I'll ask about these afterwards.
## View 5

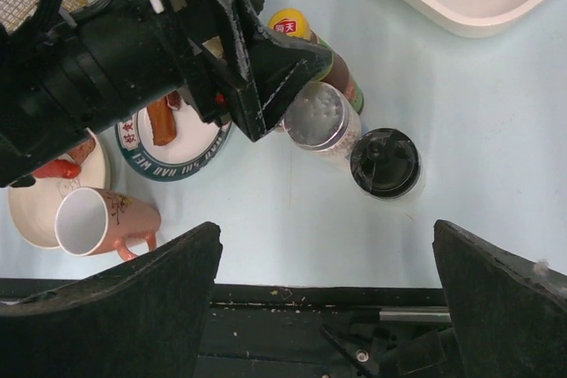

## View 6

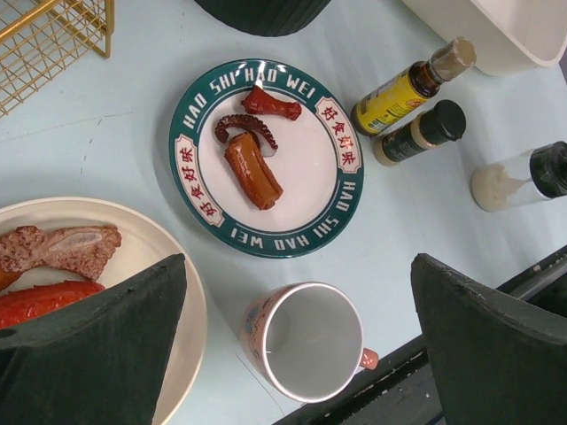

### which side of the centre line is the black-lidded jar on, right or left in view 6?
right

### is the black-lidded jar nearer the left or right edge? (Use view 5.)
right

